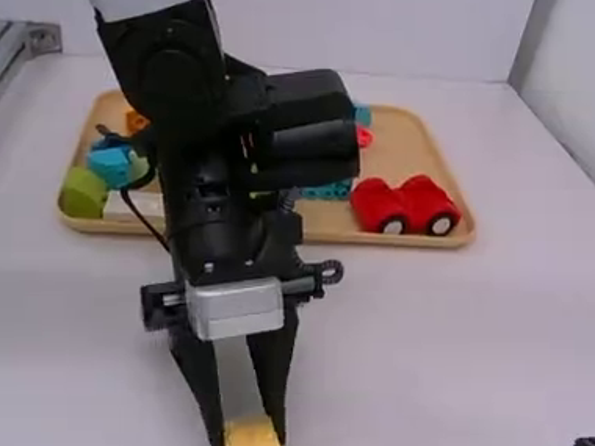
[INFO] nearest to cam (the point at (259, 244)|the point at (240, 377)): The point at (259, 244)
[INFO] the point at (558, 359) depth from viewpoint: 18.2 inches
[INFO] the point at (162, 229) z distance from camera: 20.3 inches
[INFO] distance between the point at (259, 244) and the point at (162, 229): 8.2 inches
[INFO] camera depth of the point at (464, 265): 21.4 inches
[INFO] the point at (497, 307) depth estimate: 19.8 inches
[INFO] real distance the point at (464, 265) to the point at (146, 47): 13.6 inches
